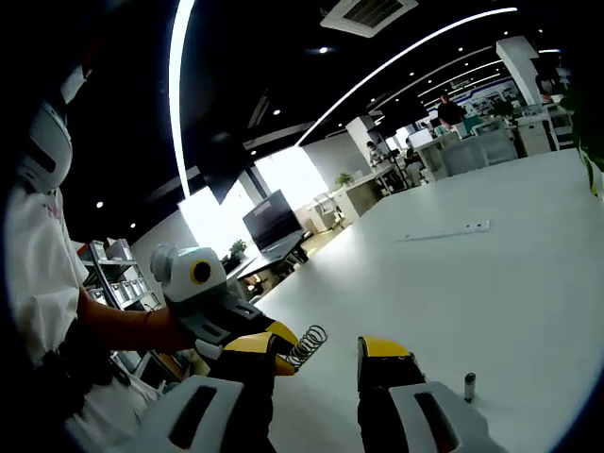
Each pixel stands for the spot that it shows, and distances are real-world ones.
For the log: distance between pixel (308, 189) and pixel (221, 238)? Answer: 249 cm.
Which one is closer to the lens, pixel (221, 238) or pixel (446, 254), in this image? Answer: Pixel (446, 254).
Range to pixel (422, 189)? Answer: 91 cm.
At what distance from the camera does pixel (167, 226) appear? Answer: 350 cm.
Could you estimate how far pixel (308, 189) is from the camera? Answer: 507 cm.
